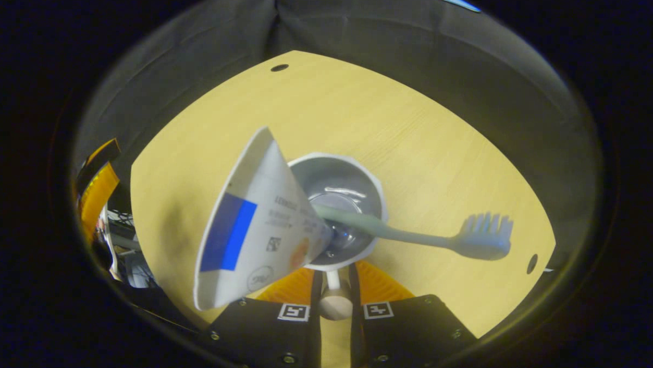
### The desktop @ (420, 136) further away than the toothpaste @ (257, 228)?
yes

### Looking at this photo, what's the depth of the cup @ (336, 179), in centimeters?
13.0 cm

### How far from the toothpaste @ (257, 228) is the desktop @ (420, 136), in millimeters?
275 mm

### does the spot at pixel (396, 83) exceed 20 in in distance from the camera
no

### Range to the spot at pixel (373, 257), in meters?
0.184 m

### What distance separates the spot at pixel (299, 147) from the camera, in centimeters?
25.5 cm

